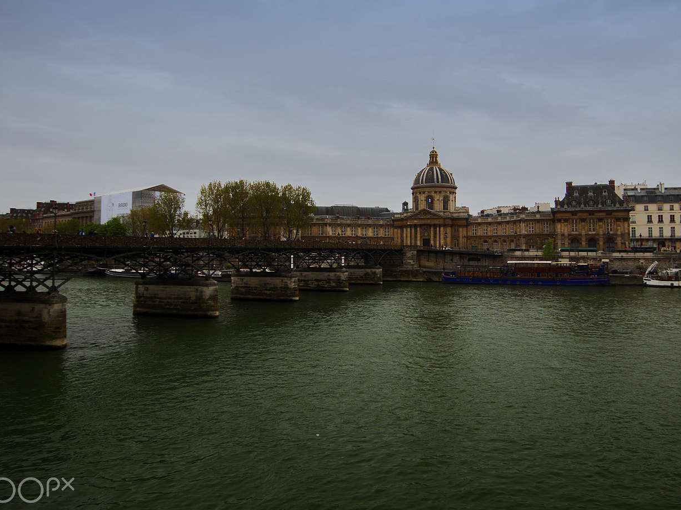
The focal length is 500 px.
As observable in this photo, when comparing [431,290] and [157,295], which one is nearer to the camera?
[157,295]

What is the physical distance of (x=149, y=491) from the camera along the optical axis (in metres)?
12.6

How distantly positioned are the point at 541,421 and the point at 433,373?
708 cm

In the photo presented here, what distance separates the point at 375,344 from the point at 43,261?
21.1 metres

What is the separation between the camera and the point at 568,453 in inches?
554

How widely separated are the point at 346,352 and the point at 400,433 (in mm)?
12024

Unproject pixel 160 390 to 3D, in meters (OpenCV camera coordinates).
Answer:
(-7.32, 5.61, 21.08)

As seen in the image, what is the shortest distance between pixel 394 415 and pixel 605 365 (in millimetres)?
12939

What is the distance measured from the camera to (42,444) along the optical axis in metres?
15.6

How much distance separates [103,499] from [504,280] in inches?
2820

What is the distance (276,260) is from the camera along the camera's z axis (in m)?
56.7

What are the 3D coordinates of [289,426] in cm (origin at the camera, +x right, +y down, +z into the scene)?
(-167, 575, 1680)

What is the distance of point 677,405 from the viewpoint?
17.8 meters

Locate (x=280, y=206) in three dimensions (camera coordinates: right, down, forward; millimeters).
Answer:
(-9043, -7372, 78384)

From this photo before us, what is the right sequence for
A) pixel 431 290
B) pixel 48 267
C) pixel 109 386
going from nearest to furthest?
pixel 109 386 → pixel 48 267 → pixel 431 290

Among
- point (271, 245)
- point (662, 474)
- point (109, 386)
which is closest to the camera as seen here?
point (662, 474)

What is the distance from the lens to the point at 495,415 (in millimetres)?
17317

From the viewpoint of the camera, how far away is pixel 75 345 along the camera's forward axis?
1162 inches

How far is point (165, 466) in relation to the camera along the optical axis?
550 inches

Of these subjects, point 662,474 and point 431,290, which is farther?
point 431,290

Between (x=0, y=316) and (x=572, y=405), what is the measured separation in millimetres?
28646

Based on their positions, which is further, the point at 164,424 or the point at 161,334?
the point at 161,334

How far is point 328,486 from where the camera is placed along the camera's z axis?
12.7 m
